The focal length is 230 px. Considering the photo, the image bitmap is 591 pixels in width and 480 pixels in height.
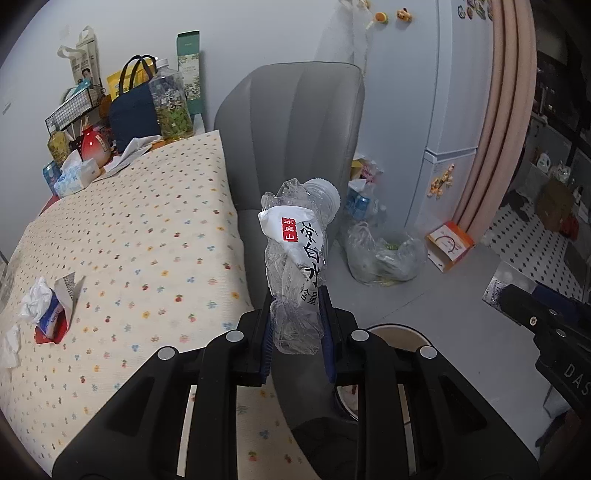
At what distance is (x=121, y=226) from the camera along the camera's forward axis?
255mm

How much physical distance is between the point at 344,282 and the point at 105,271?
0.961m

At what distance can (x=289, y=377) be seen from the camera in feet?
2.427

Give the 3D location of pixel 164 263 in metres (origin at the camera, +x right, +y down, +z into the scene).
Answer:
(-0.134, 0.027, 0.205)

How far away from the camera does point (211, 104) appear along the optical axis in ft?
2.626

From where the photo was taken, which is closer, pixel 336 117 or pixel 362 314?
pixel 336 117

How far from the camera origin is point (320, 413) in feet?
2.068

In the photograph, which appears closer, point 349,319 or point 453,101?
point 349,319

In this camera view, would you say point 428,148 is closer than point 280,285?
No

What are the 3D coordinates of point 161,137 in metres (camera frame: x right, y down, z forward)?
(-0.381, -0.283, 0.521)

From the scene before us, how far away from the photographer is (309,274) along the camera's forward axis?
91mm

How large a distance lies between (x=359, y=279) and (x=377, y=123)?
0.733 meters

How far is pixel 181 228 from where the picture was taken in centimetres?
24.1

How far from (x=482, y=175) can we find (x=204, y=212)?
1253 millimetres

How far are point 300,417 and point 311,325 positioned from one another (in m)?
0.796

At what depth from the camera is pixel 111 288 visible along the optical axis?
0.181m

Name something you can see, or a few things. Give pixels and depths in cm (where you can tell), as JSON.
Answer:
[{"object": "grey chair", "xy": [296, 122], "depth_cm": 52.8}, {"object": "red-and-blue wrapper", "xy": [52, 314]}, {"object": "table", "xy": [155, 229], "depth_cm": 24.4}, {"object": "crushed clear plastic water bottle", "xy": [297, 259]}]

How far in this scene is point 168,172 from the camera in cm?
35.5
